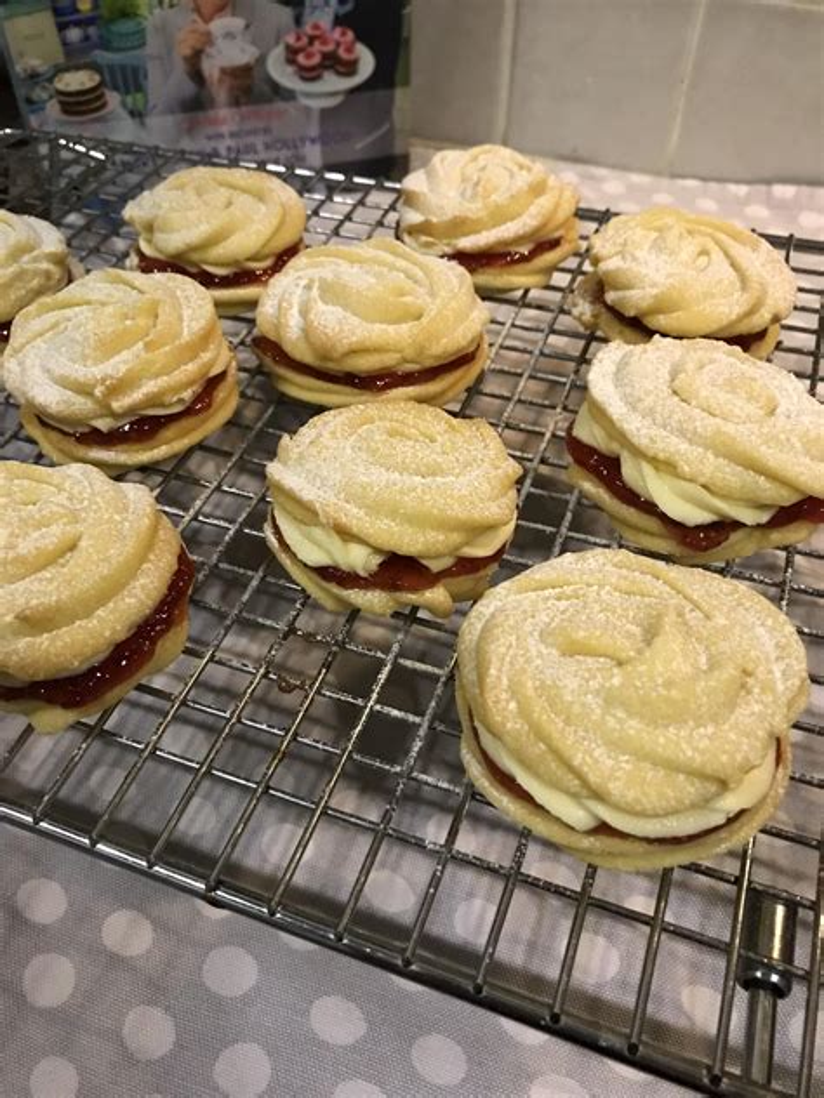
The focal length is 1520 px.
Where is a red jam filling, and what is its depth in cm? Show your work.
Position in the image: (598, 827)
Edge pixels: (491, 775), (727, 824)
Size in the image = √((727 − 491)² + (824 − 775)²) = 241 px
True size ≈ 4.6 cm
Distance from the camera = focal length × true size ÷ size in the image = 1520 × 4.6 ÷ 241 = 29.0 cm
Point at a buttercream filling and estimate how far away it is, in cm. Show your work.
Position in the image: (623, 819)
Edge pixels: (480, 746), (762, 798)
Size in the image = √((762 − 480)² + (798 − 746)²) = 287 px
True size ≈ 5.2 cm
Distance from the camera = focal length × true size ÷ size in the image = 1520 × 5.2 ÷ 287 = 27.5 cm
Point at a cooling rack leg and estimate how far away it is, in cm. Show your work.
Position in the image: (765, 977)
Edge pixels: (757, 1081), (770, 897)
Size in the image = √((770 − 757)² + (1081 − 897)²) = 184 px
True size ≈ 3.4 cm
Distance from the camera = focal length × true size ÷ size in the image = 1520 × 3.4 ÷ 184 = 28.1 cm
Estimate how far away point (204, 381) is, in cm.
37.2
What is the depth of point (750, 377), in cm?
35.0
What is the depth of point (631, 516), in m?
0.344
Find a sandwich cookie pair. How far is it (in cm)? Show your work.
Position in the image: (628, 706)
Edge pixels: (458, 664), (788, 747)
Size in the image = √((788 − 458)² + (747 − 664)²) = 340 px
True size ≈ 6.3 cm
Distance from the camera = focal length × true size ÷ size in the image = 1520 × 6.3 ÷ 340 = 28.2 cm
